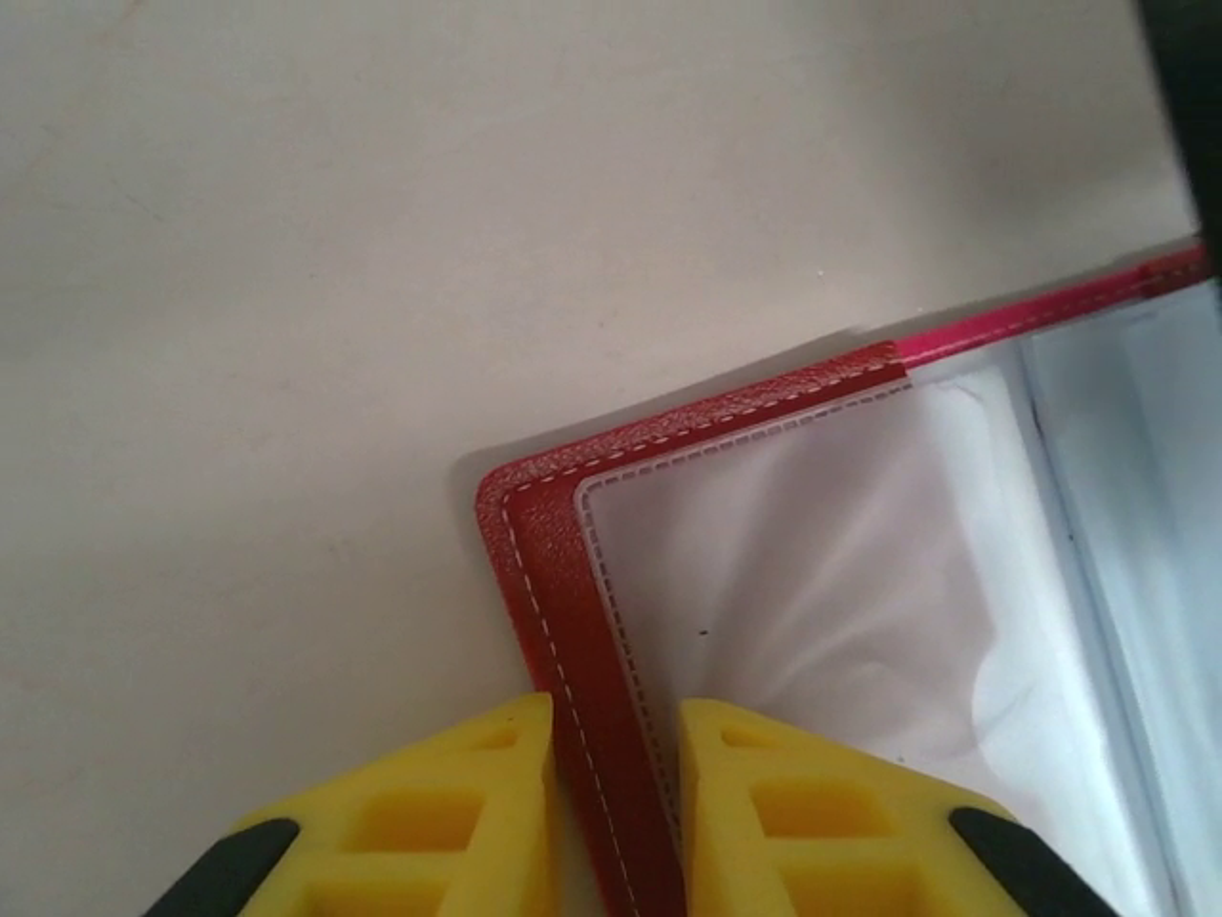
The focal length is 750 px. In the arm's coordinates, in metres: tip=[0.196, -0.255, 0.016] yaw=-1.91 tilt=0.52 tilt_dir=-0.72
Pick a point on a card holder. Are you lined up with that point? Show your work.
Card holder: pixel (860, 549)
Going straight down, the gripper lands at: (624, 736)
Error right in the image: about 0.031 m
Error up in the image: about 0.023 m
Image right, in the arm's axes = (cos(yaw), sin(yaw)) = (cos(-1.91), sin(-1.91)) = (-0.333, -0.943)
Image up, in the arm's axes = (-sin(yaw), cos(yaw)) = (0.943, -0.333)
Move = error right * image right + error up * image up = 0.031 * (-0.333, -0.943) + 0.023 * (0.943, -0.333) = (0.011, -0.037) m
Target = tip + move = (0.196, -0.255) + (0.011, -0.037) = (0.207, -0.292) m
Distance to move = sqrt(0.011^2 + (-0.037)^2) = 0.039 m
Lined up (within 0.02 m)? 0.039 >= 0.02, so no
